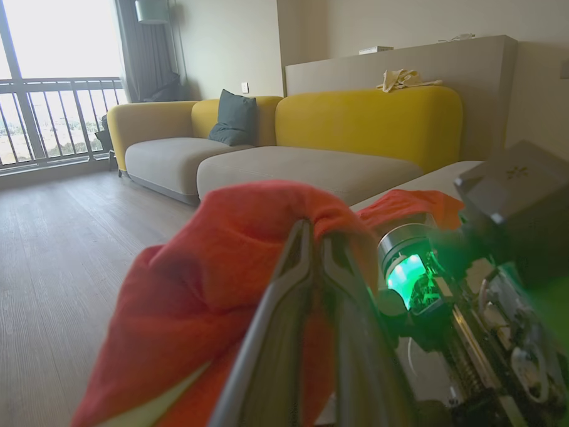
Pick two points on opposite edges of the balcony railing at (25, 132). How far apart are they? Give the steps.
Real size ≈ 73.3 cm
Opposite edges: (23, 79), (27, 166)
Size in pixels = √((27 − 23)² + (166 − 79)²) = 87 px
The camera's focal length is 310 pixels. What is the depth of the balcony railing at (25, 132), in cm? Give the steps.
Depth = focal length × real size ÷ size in pixels = 310 × 73.3 ÷ 87 = 261.2 cm
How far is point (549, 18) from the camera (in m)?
1.314
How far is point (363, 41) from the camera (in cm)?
194.7
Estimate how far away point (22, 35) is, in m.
2.402
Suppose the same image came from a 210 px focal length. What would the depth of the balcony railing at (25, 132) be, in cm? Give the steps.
Depth = focal length × real size ÷ size in pixels = 210 × 73.3 ÷ 87 = 176.9 cm
